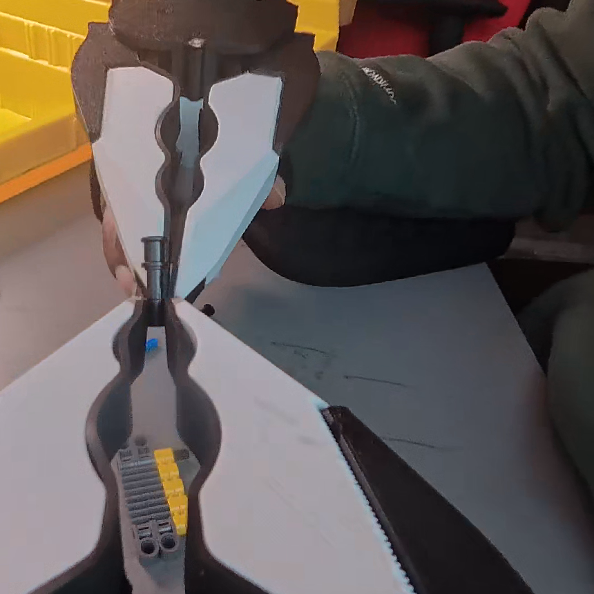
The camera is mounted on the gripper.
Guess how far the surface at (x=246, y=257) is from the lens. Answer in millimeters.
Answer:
The depth is 366mm.
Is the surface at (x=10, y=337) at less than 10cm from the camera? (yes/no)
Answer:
No
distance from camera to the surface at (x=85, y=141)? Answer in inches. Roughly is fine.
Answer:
Depth: 16in.
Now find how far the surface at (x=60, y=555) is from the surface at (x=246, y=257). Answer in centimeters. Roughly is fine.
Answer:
Roughly 31cm.
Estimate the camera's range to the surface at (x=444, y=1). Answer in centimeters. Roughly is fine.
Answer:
The camera is 99cm from the surface at (x=444, y=1).
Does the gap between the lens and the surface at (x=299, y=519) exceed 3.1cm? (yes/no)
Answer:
Yes
